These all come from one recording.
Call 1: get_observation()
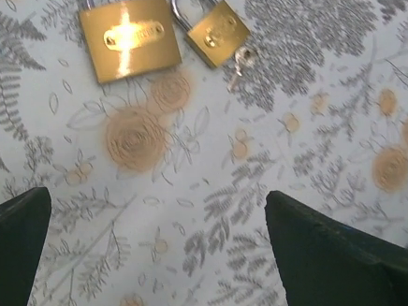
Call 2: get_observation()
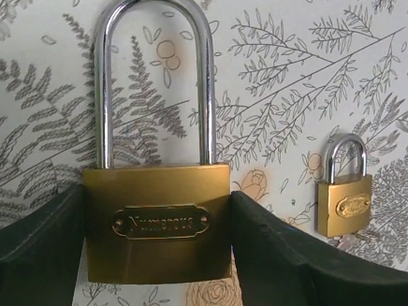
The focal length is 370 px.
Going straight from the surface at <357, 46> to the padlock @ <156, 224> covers 16 centimetres.
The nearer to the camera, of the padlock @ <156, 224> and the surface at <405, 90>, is the padlock @ <156, 224>.
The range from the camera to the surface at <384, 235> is 26 centimetres.
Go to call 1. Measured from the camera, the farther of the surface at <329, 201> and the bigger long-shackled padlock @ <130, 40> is the surface at <329, 201>.
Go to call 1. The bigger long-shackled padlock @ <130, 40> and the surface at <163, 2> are 3 centimetres apart.
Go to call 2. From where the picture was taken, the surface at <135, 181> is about 13 centimetres away.
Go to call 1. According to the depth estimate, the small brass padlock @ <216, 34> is 25 centimetres from the camera.
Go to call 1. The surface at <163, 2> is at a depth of 23 centimetres.
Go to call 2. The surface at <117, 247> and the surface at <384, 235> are 20 centimetres apart.
